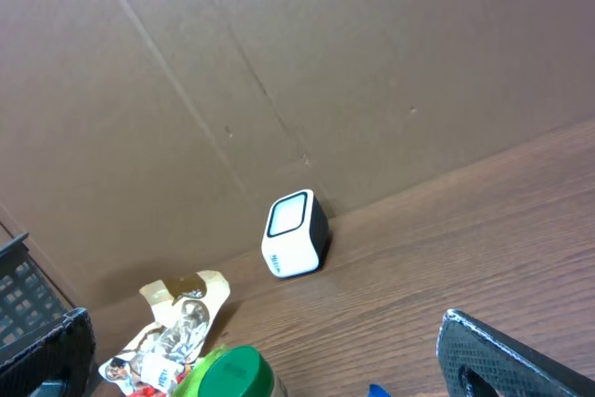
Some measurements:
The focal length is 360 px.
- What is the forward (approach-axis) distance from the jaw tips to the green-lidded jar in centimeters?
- 14.3 cm
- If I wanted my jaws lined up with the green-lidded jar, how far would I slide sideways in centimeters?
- left: 2.3 cm
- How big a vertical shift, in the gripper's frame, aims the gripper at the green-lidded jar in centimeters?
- down: 19.8 cm
